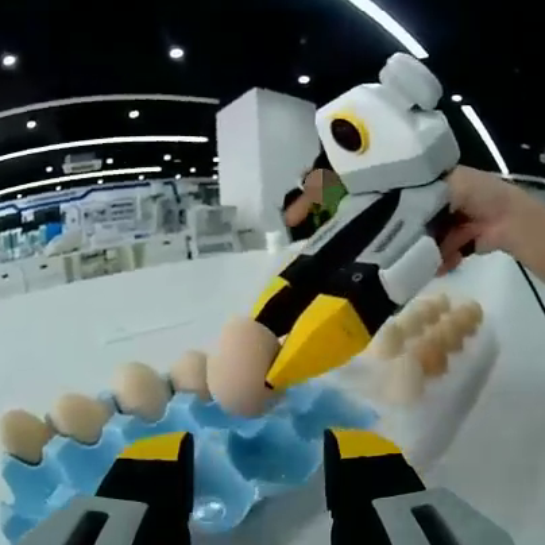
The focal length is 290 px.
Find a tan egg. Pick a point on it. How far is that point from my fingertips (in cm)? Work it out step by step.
Where the fingertips would meet: pixel (246, 408), depth ≈ 12.4 cm
Tan egg: pixel (247, 348), depth ≈ 13.3 cm
Ahead = object depth − fingertip depth = 13.3 − 12.4 = 0.9 cm
Right of the fingertips ≈ 0.0 cm
Down from the fingertips ≈ -2.7 cm
Straight-line distance = √(ahead² + right² + down²) = √(0.9² + 0.0² + (-2.7)²) = 2.8 cm
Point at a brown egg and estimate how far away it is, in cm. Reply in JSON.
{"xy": [142, 391], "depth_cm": 18.4}
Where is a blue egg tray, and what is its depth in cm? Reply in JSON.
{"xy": [250, 460], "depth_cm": 14.6}
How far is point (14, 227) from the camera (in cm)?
392.6
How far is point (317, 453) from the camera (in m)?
0.15
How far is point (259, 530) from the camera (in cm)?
12.2
